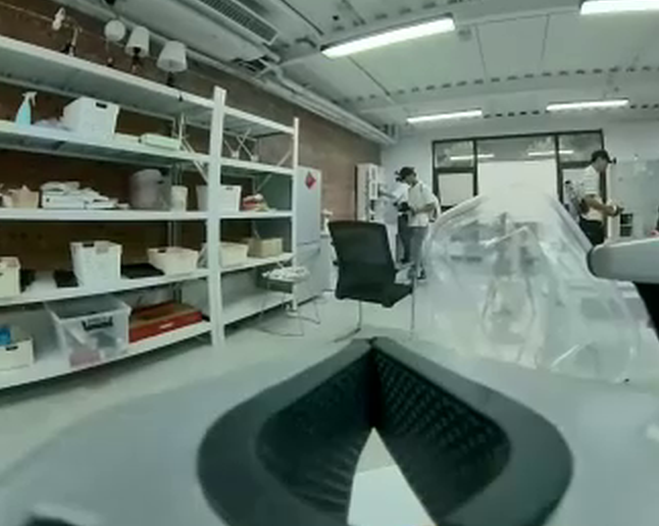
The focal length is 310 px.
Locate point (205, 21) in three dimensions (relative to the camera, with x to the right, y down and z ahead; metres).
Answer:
(-1.034, -1.815, 1.850)

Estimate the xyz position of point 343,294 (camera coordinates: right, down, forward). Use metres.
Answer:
(0.101, 0.230, 2.252)

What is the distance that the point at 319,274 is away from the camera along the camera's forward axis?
348.8 centimetres

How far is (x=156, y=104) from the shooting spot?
6.306 feet

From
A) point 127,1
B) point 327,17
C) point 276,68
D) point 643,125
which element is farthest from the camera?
point 643,125

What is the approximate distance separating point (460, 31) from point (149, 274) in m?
3.37

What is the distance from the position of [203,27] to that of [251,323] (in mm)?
2557

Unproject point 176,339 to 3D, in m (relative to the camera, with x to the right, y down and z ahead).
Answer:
(-1.026, 0.543, 2.037)

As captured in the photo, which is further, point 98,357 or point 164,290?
point 164,290

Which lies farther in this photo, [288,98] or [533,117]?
[533,117]

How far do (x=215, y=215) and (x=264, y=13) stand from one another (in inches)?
73.81

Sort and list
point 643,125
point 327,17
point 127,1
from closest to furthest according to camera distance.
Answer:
point 127,1 < point 327,17 < point 643,125

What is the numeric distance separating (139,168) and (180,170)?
367mm

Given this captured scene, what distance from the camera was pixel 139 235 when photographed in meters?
2.26

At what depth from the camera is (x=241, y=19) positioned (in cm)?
194.1

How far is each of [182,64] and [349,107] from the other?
3143 mm

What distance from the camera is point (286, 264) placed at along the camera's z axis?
3.08m

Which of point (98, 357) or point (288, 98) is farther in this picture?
point (288, 98)

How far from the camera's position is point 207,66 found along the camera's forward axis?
2.51 meters

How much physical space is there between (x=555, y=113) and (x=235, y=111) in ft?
16.36

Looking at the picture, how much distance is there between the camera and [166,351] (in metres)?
2.13

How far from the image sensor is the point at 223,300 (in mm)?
2833

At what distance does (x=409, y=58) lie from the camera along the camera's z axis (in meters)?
2.92
